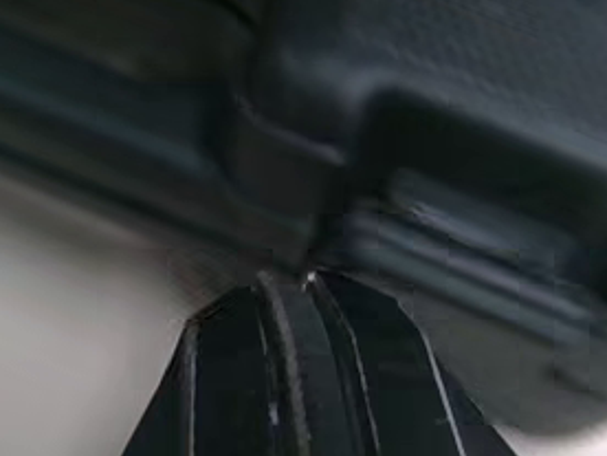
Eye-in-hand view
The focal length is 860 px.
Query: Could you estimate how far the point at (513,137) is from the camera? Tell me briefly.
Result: The point at (513,137) is at a depth of 8.0 centimeters.
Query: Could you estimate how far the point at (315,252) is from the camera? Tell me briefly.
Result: The point at (315,252) is at a depth of 9.2 centimeters.
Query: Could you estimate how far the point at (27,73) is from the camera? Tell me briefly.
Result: The point at (27,73) is at a depth of 9.8 centimeters.
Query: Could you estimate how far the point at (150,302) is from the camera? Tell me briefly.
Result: The point at (150,302) is at a depth of 11.6 centimeters.
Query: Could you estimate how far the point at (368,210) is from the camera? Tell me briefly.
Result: The point at (368,210) is at a depth of 8.5 centimeters.
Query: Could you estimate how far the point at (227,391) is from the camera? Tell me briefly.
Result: The point at (227,391) is at a depth of 6.9 centimeters.
